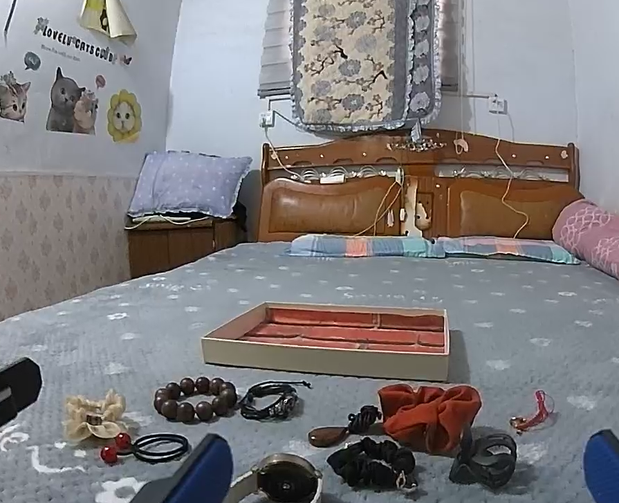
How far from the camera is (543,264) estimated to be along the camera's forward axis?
1.574 metres

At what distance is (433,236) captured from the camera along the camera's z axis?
2.128m

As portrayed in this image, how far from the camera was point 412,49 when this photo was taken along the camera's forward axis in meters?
2.183

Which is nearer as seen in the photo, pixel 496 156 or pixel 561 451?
pixel 561 451

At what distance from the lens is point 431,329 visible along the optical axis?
0.685 meters

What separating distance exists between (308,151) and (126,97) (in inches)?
45.25

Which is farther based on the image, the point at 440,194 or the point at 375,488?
the point at 440,194

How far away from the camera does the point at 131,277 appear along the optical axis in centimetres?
234.9

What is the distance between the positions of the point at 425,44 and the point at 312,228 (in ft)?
3.974

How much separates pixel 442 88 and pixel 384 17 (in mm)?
563

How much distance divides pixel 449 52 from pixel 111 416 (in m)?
2.428

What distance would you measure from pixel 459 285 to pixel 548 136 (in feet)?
4.988

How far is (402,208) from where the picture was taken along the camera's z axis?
218.6 cm

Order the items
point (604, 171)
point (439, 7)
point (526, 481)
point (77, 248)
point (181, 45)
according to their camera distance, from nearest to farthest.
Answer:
point (526, 481)
point (604, 171)
point (77, 248)
point (439, 7)
point (181, 45)

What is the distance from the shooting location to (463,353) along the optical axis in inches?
22.53

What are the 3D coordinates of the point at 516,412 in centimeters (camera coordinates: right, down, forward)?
(20.8, 16.4, 37.5)

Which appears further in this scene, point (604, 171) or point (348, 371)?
point (604, 171)

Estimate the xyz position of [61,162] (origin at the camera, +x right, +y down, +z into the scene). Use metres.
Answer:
(-1.221, -0.459, 1.792)

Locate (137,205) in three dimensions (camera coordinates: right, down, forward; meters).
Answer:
(-0.997, -0.285, 2.316)

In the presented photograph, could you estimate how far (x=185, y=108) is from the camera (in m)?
2.641

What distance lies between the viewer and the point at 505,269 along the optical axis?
1449 mm

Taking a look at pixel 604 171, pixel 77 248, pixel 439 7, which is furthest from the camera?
pixel 439 7

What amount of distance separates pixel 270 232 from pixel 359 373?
1.868 metres
